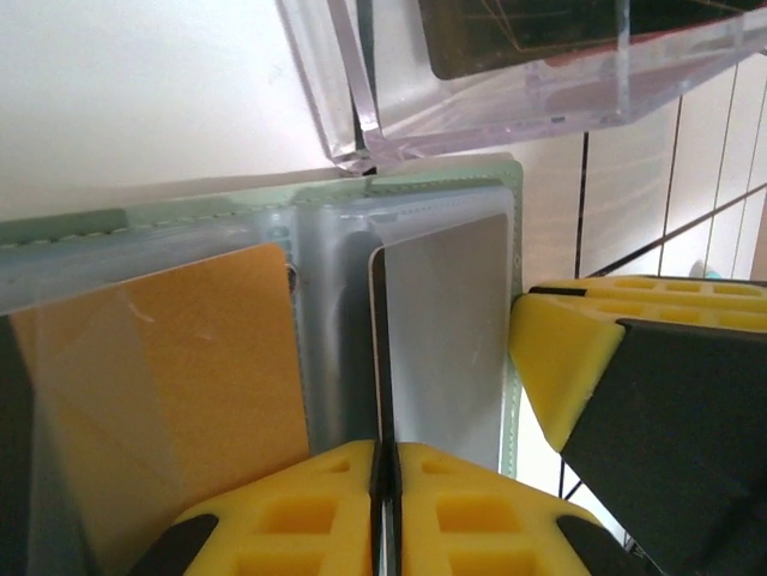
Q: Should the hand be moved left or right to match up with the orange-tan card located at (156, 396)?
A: left
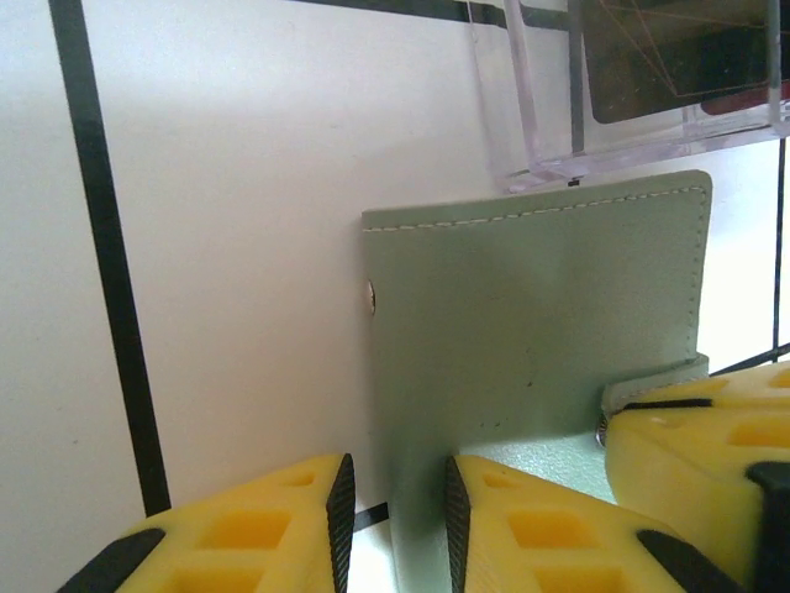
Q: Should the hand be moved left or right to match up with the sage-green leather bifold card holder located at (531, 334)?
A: right
